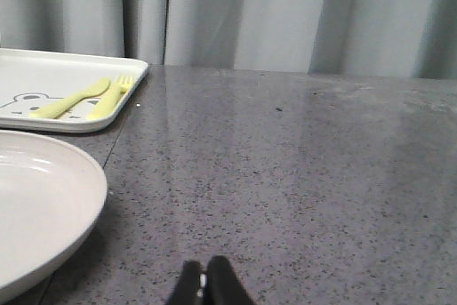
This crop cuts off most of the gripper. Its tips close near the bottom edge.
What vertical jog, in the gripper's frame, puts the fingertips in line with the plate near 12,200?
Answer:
down: 50 mm
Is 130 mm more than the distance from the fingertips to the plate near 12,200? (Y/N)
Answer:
N
